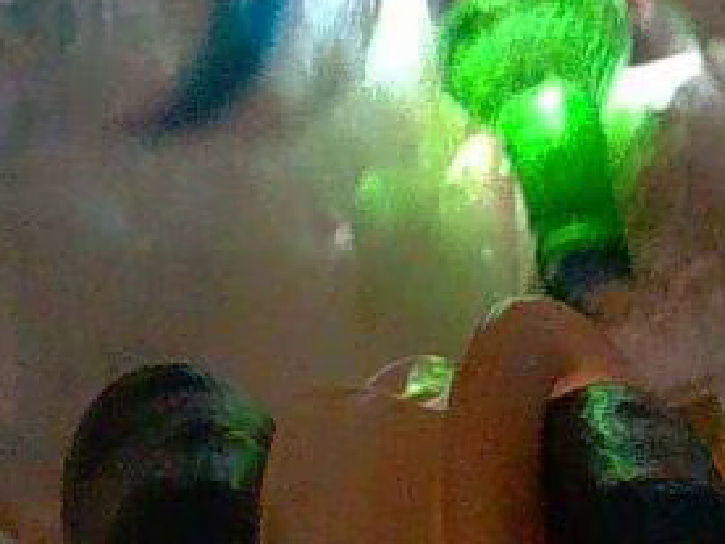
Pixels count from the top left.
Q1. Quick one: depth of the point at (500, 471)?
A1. 8.1 centimetres

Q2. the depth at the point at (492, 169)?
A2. 36.9 centimetres

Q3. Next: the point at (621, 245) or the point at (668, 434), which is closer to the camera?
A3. The point at (668, 434)

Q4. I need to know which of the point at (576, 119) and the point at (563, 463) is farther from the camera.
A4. The point at (576, 119)

